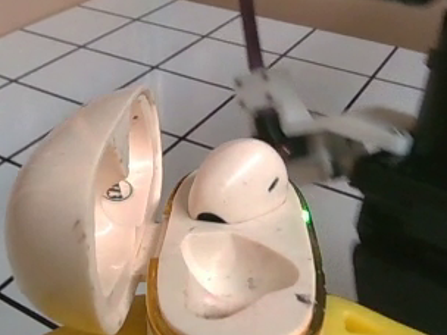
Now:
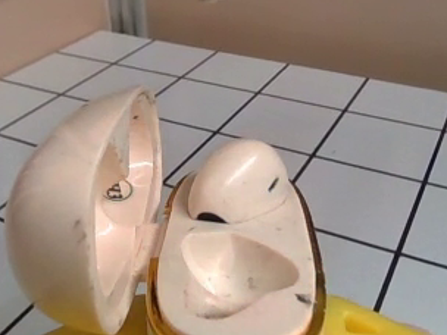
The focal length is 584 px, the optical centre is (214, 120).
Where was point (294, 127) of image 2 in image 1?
[319, 91]
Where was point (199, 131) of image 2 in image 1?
[220, 89]
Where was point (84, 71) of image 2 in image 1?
[105, 25]
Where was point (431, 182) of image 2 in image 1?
out of view
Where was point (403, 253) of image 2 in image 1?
hidden
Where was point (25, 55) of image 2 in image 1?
[47, 5]
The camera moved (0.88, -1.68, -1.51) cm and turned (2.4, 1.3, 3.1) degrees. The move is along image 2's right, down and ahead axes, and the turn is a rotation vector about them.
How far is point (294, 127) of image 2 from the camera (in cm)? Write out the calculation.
In image 1: (319, 91)
Lens distortion: small
With the camera's turn undone = (319, 91) rotated by (-2.4, -1.3, -3.1) degrees = (304, 110)
Parallax in y = 110 - 127 = -17 px
Pixels from centre = 110 - 120 = -10 px
Depth = (focal length * move down - pixels from centre * move ahead) / parallax = (584 * (-1.68) - (-10) * (-1.51)) / (-17) = (-981.12 - 15.1) / (-17) = -996.22 / (-17) = 58.6 cm
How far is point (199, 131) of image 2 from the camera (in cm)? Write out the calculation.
In image 1: (220, 89)
Lens distortion: small
With the camera's turn undone = (220, 89) rotated by (-2.4, -1.3, -3.1) degrees = (206, 114)
Parallax in y = 114 - 131 = -17 px
Pixels from centre = 114 - 120 = -6 px
Depth = (focal length * move down - pixels from centre * move ahead) / parallax = (584 * (-1.68) - (-6) * (-1.51)) / (-17) = (-981.12 - 9.06) / (-17) = -990.18 / (-17) = 58.2 cm
